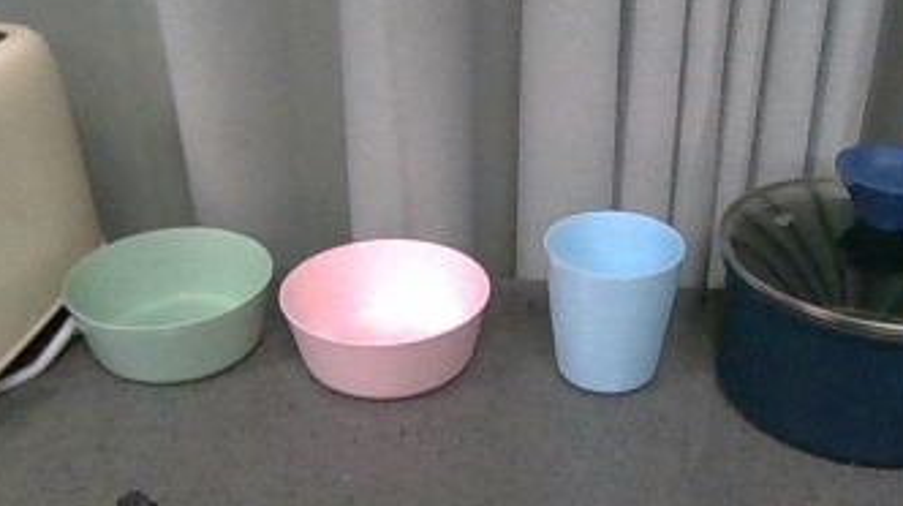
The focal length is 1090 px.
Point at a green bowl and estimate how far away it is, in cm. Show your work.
Pixel: (164, 303)
Edge pixels: (66, 304), (265, 304)
Size in the image = 265 - 66 = 199 px
Real size: about 10.8 cm
Depth = focal length * real size / size in the image = 1090 * 10.8 / 199 = 59.2 cm
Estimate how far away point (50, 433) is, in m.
0.559
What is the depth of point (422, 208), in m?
0.682
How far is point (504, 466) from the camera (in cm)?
54.5
